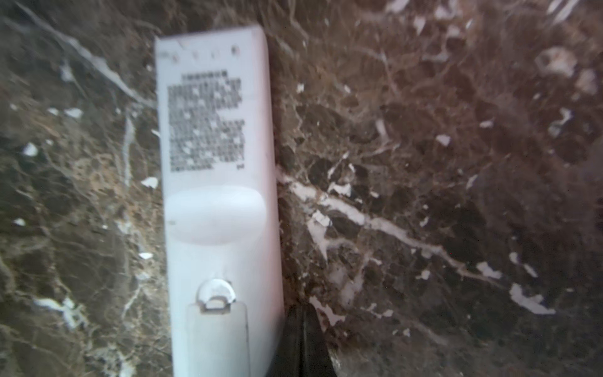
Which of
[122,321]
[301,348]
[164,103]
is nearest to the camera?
[301,348]

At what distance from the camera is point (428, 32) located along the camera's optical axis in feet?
0.33

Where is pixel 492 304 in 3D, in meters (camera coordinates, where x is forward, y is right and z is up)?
(0.098, 0.090, -0.047)

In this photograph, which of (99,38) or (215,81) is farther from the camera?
(99,38)

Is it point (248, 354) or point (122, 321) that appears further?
point (122, 321)

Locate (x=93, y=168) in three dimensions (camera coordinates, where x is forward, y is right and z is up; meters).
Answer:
(0.111, -0.108, 0.013)

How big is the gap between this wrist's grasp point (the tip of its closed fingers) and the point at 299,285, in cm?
1.3

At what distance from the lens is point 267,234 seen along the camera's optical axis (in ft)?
0.28

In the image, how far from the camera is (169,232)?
89mm

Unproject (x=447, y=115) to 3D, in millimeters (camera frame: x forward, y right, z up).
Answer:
(99, 70, 35)

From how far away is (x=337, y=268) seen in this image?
0.10 meters

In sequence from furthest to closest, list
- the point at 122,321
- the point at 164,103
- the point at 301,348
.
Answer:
the point at 122,321, the point at 164,103, the point at 301,348

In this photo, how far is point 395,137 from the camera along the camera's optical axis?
0.10 meters

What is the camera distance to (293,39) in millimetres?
103

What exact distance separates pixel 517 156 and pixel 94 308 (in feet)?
0.73

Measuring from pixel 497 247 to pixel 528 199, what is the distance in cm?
2.5

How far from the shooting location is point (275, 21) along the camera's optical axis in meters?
0.10

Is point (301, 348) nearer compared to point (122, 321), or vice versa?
point (301, 348)

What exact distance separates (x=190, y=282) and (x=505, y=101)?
0.522 ft

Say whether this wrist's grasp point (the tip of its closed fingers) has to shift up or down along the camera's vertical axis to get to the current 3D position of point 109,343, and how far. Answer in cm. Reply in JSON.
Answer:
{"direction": "down", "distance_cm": 2.2}

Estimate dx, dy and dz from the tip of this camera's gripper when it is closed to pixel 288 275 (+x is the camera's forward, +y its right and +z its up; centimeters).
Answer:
(1.0, -0.4, 1.4)

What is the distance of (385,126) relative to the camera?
101 mm

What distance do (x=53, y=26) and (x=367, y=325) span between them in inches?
8.50

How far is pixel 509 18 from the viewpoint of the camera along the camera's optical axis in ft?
0.32

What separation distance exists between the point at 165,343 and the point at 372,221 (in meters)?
0.12

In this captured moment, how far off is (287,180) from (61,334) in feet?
0.47

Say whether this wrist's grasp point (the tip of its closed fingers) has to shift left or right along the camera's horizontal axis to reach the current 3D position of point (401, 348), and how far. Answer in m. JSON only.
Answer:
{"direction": "right", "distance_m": 0.050}
